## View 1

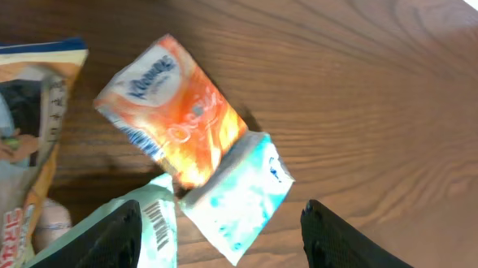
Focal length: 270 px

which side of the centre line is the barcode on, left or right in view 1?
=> left
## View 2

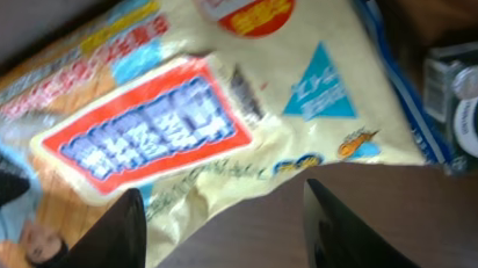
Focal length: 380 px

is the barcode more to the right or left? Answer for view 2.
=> right
